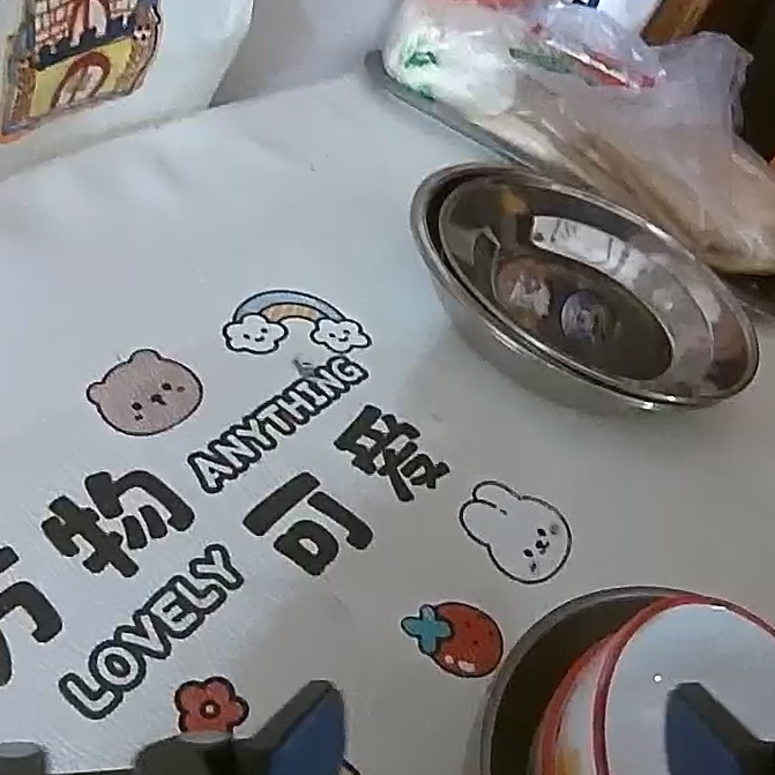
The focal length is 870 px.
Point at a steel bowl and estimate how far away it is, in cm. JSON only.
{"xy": [563, 284], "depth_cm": 40.1}
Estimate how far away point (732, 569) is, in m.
0.334
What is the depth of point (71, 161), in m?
0.318
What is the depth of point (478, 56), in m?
0.440
